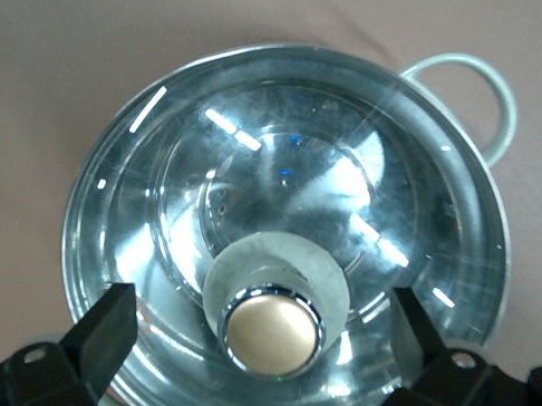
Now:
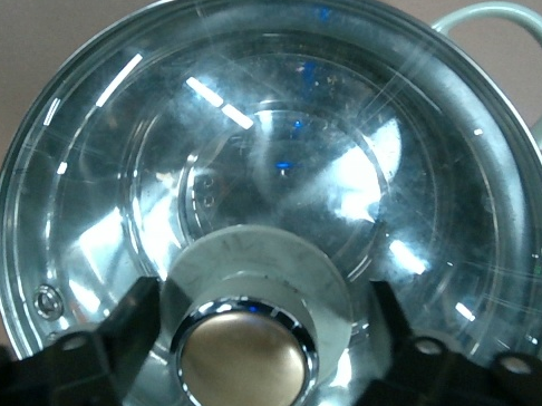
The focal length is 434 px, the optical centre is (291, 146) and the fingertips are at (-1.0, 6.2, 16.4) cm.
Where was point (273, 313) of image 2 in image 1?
[292, 294]
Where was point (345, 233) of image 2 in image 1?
[340, 234]
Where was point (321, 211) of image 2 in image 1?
[320, 216]
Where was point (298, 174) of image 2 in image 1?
[300, 186]
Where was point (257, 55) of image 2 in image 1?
[263, 88]
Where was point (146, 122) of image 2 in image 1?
[171, 146]
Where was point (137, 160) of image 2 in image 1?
[164, 178]
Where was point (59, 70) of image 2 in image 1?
[117, 116]
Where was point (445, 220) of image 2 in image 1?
[424, 220]
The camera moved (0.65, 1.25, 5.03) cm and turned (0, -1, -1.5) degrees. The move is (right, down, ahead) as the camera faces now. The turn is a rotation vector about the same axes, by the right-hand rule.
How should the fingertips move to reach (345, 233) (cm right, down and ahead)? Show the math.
In image 1: (340, 234)
Lens distortion: small
With the camera's turn undone = (340, 234) rotated by (0, 1, 1.5) degrees = (345, 236)
Parallax in y = 236 − 233 = 3 px, too small to triangulate
Depth ≈ 25.5 cm
Right of the camera = (x − centre x) × depth ÷ focal length = (345 − 291) × 25.5 ÷ 434 = 3.2 cm
Down from the camera = (y − centre y) × depth ÷ focal length = (233 − 146) × 25.5 ÷ 434 = 5.1 cm
From the fingertips = (right, down, depth) − fingertips = (3.2, 5.1, 25.5) − (-1.0, 6.2, 16.4) = (4.2, -1.1, 9.1) cm
Between the fingers? no
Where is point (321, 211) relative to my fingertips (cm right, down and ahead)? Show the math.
In image 1: (320, 216)
Lens distortion: small
With the camera's turn undone = (320, 216) rotated by (0, 1, 1.5) degrees = (326, 217)
Parallax in y = 217 − 211 = 6 px, too small to triangulate
Depth ≈ 25.6 cm
Right of the camera = (x − centre x) × depth ÷ focal length = (321 − 291) × 25.6 ÷ 434 = 1.8 cm
Down from the camera = (y − centre y) × depth ÷ focal length = (211 − 146) × 25.6 ÷ 434 = 3.8 cm
From the fingertips = (right, down, depth) − fingertips = (1.8, 3.8, 25.6) − (-1.0, 6.2, 16.4) = (2.8, -2.4, 9.2) cm
Between the fingers? no
